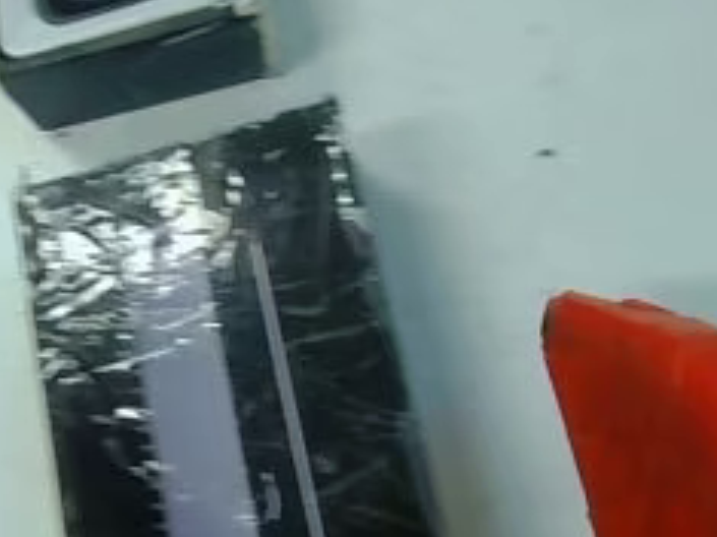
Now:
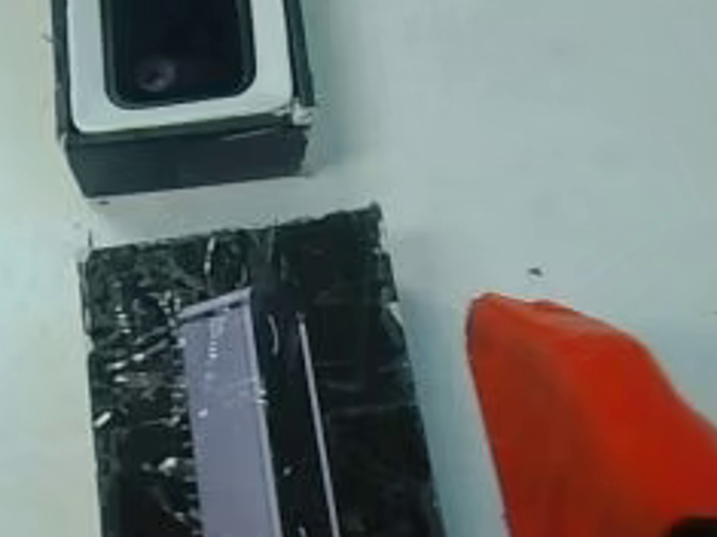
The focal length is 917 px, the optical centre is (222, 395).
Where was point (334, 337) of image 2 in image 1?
[292, 254]
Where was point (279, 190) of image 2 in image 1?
[238, 97]
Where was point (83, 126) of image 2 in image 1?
[13, 51]
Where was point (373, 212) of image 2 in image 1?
[328, 105]
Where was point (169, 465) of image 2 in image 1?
[122, 415]
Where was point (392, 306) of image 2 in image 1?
[354, 211]
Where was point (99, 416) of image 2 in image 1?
[45, 367]
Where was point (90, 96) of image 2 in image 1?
[17, 16]
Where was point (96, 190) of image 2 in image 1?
[48, 122]
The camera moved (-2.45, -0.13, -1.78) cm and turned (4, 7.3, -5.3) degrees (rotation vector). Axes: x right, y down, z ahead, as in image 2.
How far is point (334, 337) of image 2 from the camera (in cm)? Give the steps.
Same point in image 1: (292, 254)
Lens distortion: small
Without the rotation = (292, 254) rotated by (-4, -7.3, 5.3) degrees = (185, 321)
Parallax in x = 185 - 334 = -149 px
Pixels from centre = 185 - 222 = -37 px
Depth = (focal length · move right - pixels from centre · move ahead) / parallax = (917 · (-2.45) - (-37) · (-1.78)) / (-149) = (-2246.65 - 65.86) / (-149) = -2312.51 / (-149) = 15.5 cm
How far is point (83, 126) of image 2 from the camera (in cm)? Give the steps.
Same point in image 1: (13, 51)
Lens distortion: small
Without the rotation = (13, 51) rotated by (-4, -7.3, 5.3) degrees = (-77, 88)
Parallax in x = -77 - 83 = -160 px
Pixels from centre = -77 - 222 = -299 px
Depth = (focal length · move right - pixels from centre · move ahead) / parallax = (917 · (-2.45) - (-299) · (-1.78)) / (-160) = (-2246.65 - 532.22) / (-160) = -2778.87 / (-160) = 17.4 cm
